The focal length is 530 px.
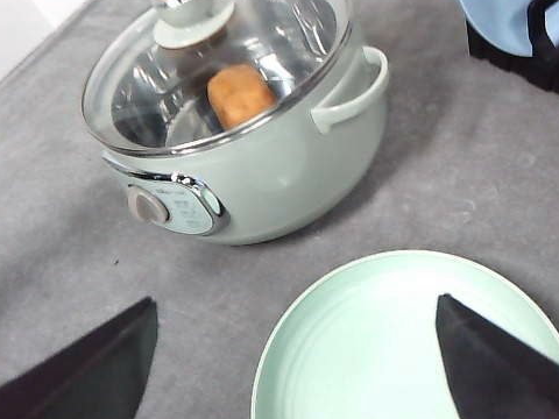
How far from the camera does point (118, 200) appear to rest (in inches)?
22.71

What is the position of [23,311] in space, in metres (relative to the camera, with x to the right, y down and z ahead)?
(-0.247, 0.098, 0.526)

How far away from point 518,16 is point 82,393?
486 millimetres

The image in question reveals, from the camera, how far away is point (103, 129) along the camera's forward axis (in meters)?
0.43

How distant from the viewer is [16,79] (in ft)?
2.78

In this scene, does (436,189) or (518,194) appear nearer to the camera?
(518,194)

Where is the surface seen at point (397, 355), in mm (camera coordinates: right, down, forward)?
(81, 99, 362)

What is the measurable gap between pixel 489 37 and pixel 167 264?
350mm

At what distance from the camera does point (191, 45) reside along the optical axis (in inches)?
15.96

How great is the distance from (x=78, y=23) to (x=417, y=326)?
31.23 inches

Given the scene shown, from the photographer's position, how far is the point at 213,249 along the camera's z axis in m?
0.49

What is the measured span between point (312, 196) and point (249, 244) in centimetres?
9.3

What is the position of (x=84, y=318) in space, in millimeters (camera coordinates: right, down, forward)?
(-177, 99, 492)

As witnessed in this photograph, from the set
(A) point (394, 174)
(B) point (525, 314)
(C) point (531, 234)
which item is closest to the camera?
(B) point (525, 314)

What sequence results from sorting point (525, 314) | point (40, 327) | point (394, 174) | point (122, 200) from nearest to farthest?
point (525, 314) → point (394, 174) → point (40, 327) → point (122, 200)

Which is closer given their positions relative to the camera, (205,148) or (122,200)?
(205,148)

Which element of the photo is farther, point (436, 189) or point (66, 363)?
point (436, 189)

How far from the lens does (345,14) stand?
401mm

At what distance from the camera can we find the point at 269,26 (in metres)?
0.50

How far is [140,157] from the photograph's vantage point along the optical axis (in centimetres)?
39.1

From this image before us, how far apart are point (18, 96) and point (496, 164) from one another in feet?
2.30

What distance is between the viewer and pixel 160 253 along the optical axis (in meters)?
0.51

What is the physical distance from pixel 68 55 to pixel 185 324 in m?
0.58
